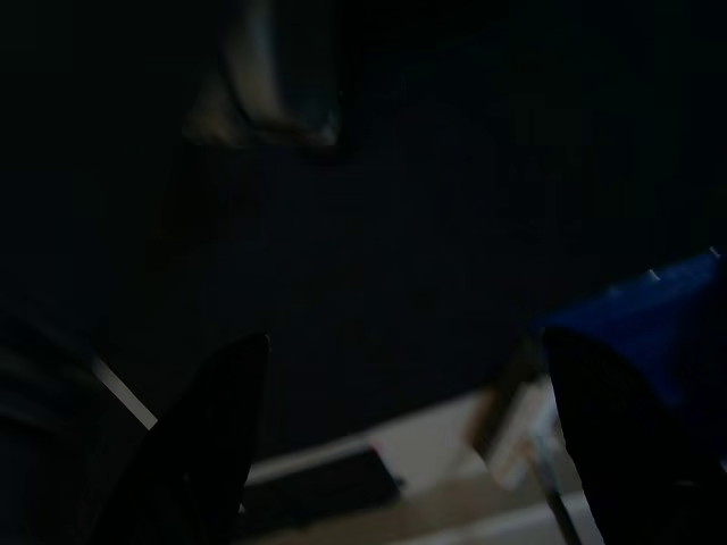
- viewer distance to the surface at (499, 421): 63.3 centimeters
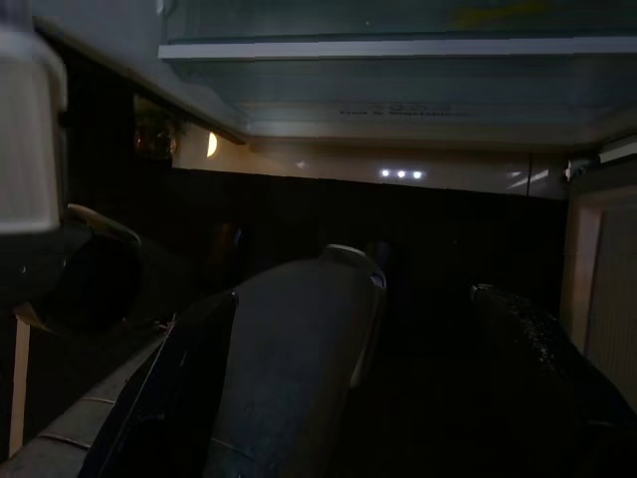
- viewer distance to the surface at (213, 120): 52.7 centimeters
